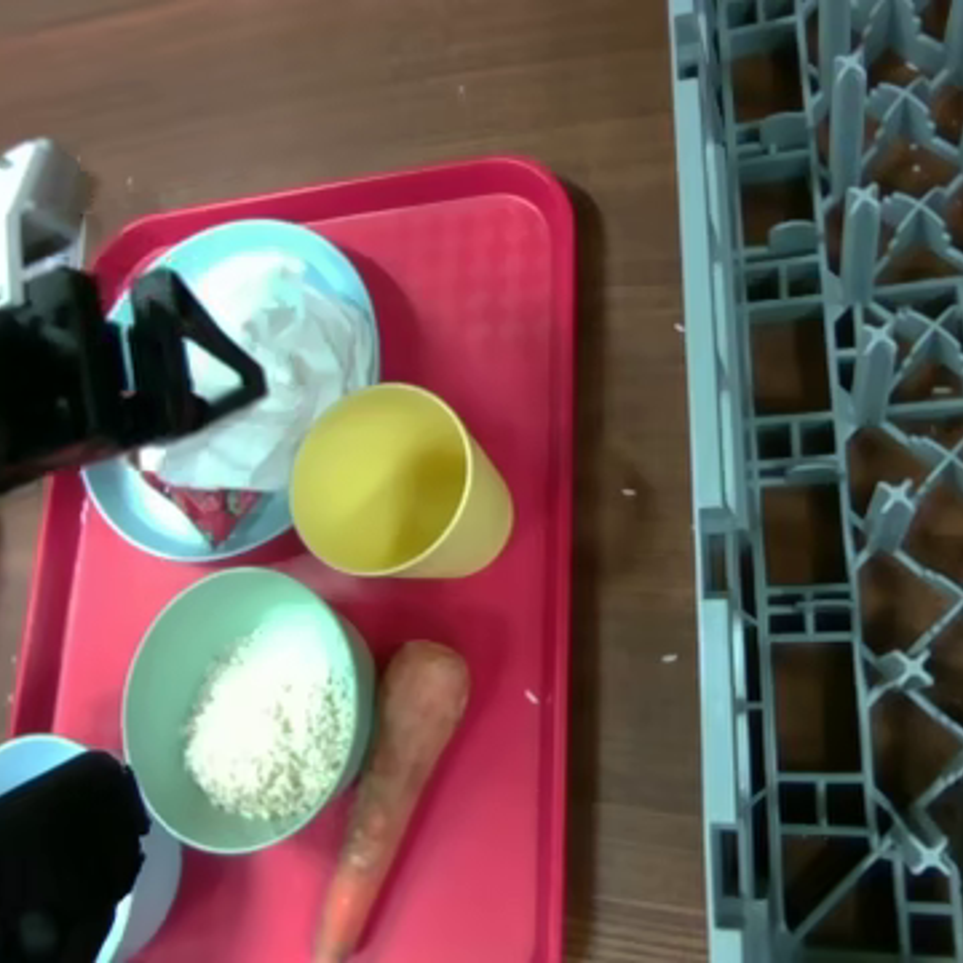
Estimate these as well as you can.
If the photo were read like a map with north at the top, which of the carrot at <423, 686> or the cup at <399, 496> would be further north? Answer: The cup
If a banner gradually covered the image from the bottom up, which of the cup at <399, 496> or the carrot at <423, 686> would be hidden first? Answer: The carrot
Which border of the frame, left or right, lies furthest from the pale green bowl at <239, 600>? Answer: Right
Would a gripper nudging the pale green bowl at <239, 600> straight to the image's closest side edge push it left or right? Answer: Left
